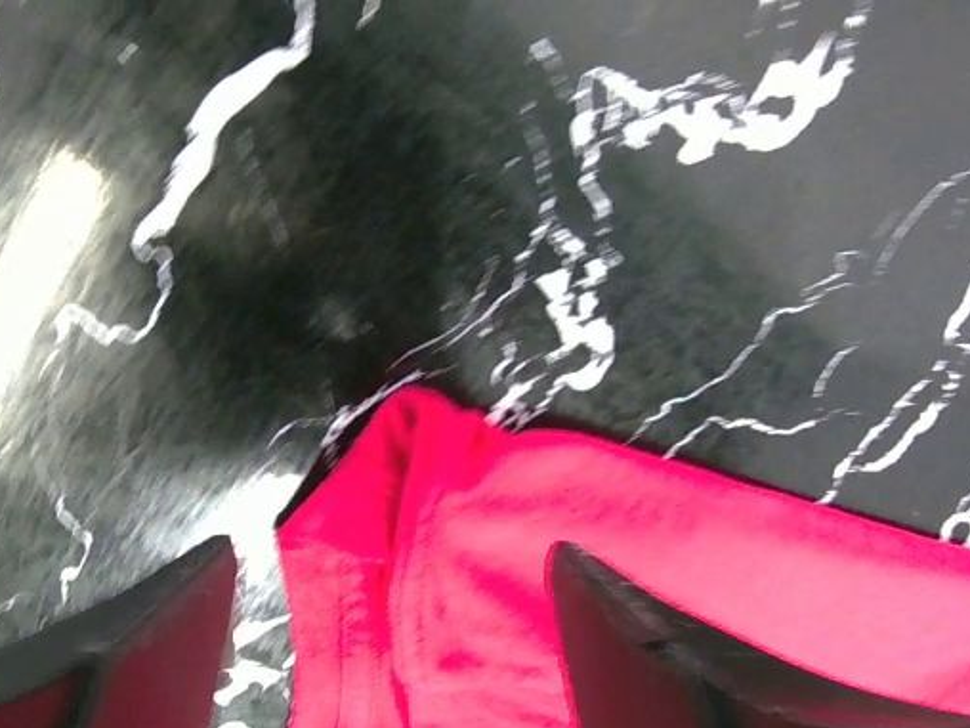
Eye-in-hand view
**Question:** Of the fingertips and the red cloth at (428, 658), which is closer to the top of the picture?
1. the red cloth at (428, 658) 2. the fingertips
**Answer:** 2. the fingertips

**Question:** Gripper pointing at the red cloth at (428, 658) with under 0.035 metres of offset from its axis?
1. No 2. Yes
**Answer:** 1. No

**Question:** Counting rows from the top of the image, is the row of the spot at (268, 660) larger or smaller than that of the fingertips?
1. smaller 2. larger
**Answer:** 2. larger

